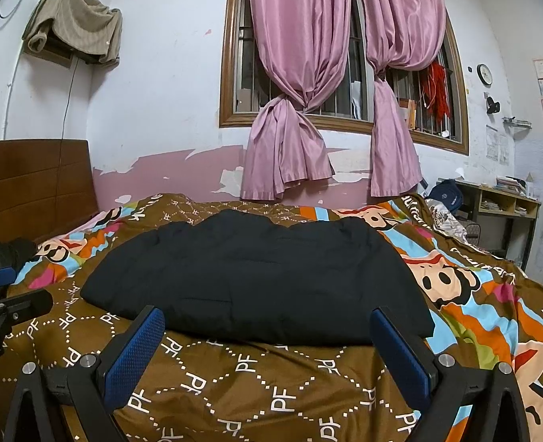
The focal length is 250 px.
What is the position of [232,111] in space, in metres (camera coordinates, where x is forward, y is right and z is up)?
(1.268, -0.217, 0.615)

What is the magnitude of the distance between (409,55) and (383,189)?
94.1 cm

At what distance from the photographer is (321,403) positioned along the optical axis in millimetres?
208

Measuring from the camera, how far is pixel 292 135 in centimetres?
124.4

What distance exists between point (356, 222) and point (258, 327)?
30.8cm

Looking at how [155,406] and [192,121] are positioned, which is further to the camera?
[192,121]

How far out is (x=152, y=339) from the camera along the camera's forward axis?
0.090m

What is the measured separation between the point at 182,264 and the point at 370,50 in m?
1.605

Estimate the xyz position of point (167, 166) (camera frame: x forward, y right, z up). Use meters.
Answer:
(1.313, -0.602, 0.324)

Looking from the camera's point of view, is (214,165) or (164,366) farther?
(214,165)

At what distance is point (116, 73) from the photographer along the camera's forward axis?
1128 mm

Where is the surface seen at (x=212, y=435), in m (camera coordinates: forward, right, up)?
(0.161, -0.056, -0.201)

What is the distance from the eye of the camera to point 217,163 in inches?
52.41

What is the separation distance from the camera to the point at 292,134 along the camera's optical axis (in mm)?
1246

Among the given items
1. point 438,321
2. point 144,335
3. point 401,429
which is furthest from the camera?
point 438,321

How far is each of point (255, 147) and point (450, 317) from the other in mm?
1156

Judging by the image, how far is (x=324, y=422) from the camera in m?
0.181

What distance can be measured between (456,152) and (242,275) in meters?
1.826

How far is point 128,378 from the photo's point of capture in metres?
0.064

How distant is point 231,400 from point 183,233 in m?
0.291

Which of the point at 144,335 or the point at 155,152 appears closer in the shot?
the point at 144,335

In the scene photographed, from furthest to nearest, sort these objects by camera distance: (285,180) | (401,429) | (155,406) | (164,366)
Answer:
(285,180) > (164,366) > (155,406) > (401,429)

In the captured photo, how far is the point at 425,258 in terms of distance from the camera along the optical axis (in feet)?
2.310
